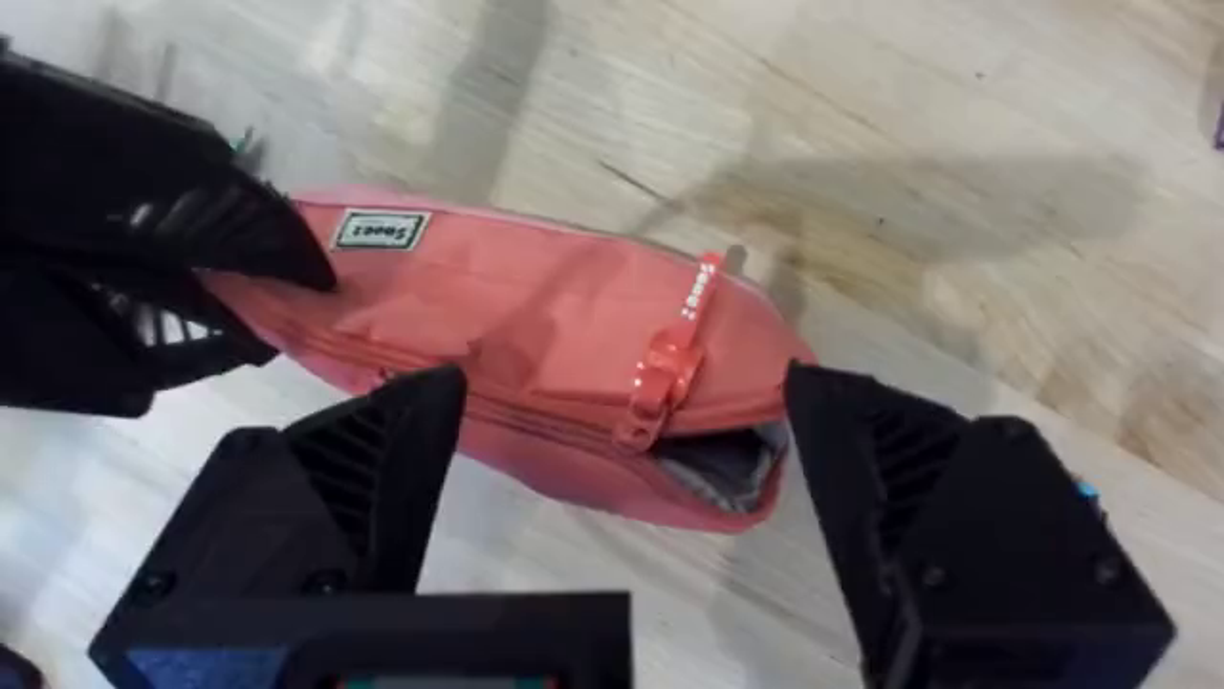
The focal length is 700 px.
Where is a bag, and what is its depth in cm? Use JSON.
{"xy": [622, 347], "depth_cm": 23.6}
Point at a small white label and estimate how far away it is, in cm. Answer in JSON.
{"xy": [371, 228], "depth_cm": 26.2}
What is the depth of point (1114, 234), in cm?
26.5
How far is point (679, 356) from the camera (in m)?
0.223
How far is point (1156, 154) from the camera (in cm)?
25.9
